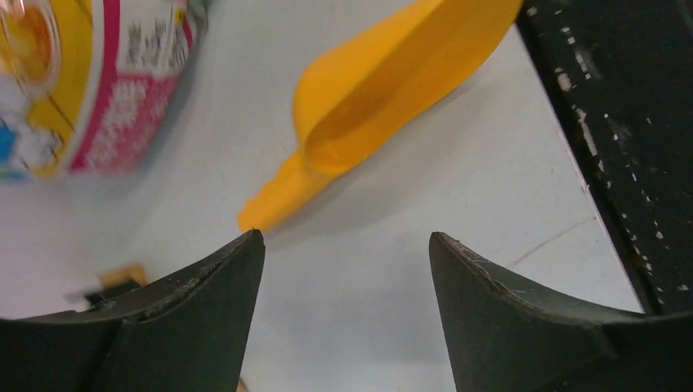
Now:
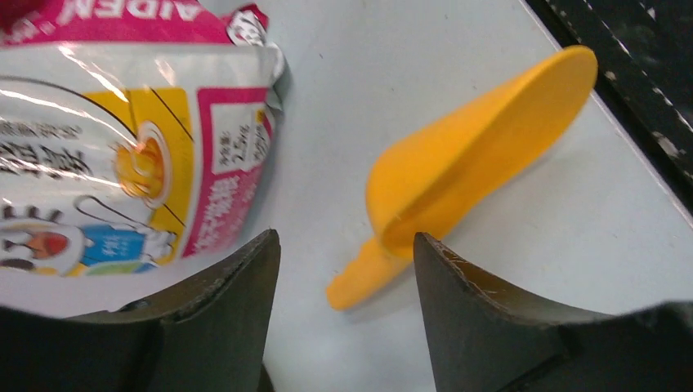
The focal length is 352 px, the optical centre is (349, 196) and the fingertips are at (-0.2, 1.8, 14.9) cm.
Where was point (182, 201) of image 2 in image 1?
[73, 97]
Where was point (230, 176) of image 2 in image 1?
[138, 81]
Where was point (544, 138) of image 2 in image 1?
[468, 61]
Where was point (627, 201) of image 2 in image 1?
[525, 131]
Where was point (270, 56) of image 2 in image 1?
out of view
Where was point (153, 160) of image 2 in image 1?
[34, 35]
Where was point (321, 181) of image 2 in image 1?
[244, 102]
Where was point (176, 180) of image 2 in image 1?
[66, 67]
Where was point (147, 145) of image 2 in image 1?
[28, 14]
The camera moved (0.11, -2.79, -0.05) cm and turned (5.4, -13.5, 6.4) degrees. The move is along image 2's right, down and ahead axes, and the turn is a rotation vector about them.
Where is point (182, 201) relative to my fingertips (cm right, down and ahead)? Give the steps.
Match in image 1: (73, 97)
Lens distortion: small
Corrected for the turn = (73, 97) rotated by (-5.4, 13.5, -6.4) degrees = (185, 165)
Shift in y = 165 - 201 = -36 px
Pixels from centre = 165 - 196 = -31 px
Depth = (focal length * move down - pixels from centre * move ahead) / shift = (352 * (-2.79) - (-31) * (-0.05)) / (-36) = (-982.08 - 1.55) / (-36) = -983.63 / (-36) = 27.3 cm
Right of the camera = (x - centre x) * depth / focal length = (182 - 349) * 27.3 / 352 = -13.0 cm
Down from the camera = (y - centre y) * depth / focal length = (201 - 196) * 27.3 / 352 = 0.4 cm
From the fingertips = (right, down, depth) - fingertips = (-13.0, 0.4, 27.3) - (-0.2, 1.8, 14.9) = (-12.8, -1.4, 12.4) cm
Between the fingers? no
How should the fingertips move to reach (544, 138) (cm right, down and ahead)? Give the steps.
Match in image 1: (468, 61)
Lens distortion: small
Corrected for the turn = (468, 61) rotated by (-5.4, 13.5, -6.4) degrees = (548, 67)
Shift in y = 67 - 138 = -71 px
Pixels from centre = 67 - 196 = -129 px
Depth = (focal length * move down - pixels from centre * move ahead) / shift = (352 * (-2.79) - (-129) * (-0.05)) / (-71) = (-982.08 - 6.45) / (-71) = -988.53 / (-71) = 13.9 cm
Right of the camera = (x - centre x) * depth / focal length = (544 - 349) * 13.9 / 352 = 7.7 cm
Down from the camera = (y - centre y) * depth / focal length = (138 - 196) * 13.9 / 352 = -2.3 cm
From the fingertips = (right, down, depth) - fingertips = (7.7, -2.3, 13.9) - (-0.2, 1.8, 14.9) = (7.9, -4.1, -1.0) cm
Between the fingers? no
